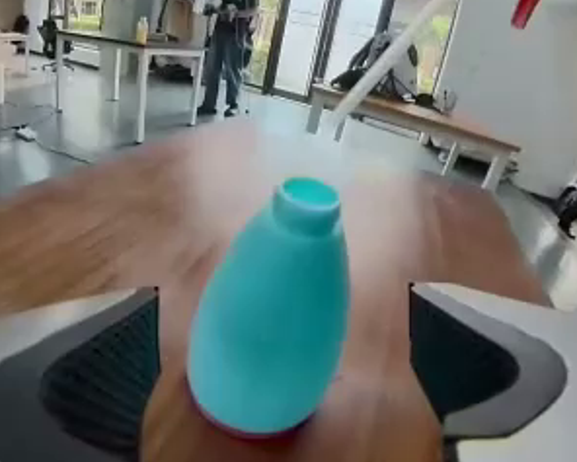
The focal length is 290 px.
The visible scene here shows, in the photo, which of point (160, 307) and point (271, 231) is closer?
point (271, 231)

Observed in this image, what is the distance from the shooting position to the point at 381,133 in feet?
12.108

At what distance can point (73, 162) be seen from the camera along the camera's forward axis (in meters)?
1.599

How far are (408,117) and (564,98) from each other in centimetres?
356.5

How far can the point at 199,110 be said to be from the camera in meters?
2.937

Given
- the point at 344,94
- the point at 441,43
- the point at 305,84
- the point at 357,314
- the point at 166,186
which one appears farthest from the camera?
the point at 305,84

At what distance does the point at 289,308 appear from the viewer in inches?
4.27

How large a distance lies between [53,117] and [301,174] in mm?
2719

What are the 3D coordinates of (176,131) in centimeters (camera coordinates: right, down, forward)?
(-100.0, -84.0, 239.8)

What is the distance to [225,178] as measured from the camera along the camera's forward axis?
1.291 ft

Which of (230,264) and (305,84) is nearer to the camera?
(230,264)

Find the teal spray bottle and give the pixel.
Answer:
(271, 316)

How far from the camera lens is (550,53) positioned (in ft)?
8.176

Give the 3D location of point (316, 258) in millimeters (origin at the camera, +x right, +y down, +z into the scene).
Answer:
(10, 9, 102)

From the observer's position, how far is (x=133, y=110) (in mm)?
2629

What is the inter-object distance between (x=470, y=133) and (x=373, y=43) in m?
0.811

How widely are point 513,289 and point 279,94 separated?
4.571 m

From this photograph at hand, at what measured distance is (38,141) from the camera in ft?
5.501
